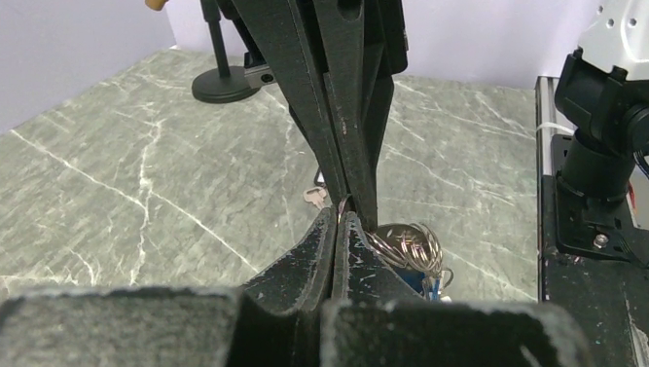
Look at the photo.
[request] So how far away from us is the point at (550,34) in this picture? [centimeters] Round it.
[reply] Roughly 61 cm from the viewpoint.
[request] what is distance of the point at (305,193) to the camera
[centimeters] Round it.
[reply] The point at (305,193) sits about 47 cm away.
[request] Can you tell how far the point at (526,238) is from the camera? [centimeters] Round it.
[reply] I'd say 39 cm.
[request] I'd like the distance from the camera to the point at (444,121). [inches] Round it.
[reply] It's roughly 22 in from the lens.
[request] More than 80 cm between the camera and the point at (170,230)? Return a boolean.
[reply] False
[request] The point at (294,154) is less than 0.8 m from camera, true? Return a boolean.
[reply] True
